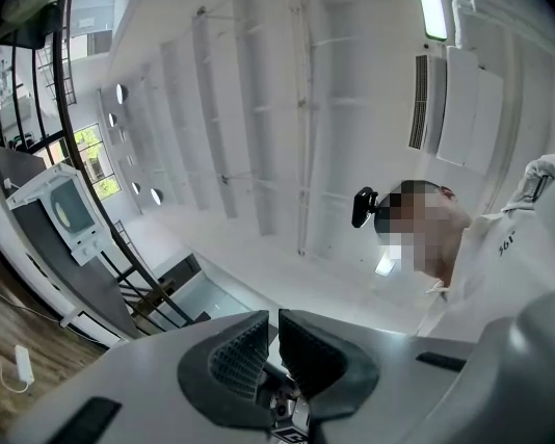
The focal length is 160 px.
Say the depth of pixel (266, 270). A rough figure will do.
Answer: approx. 11 ft
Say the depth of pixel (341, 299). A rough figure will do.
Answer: approx. 9 ft
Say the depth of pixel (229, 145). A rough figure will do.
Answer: approx. 11 ft
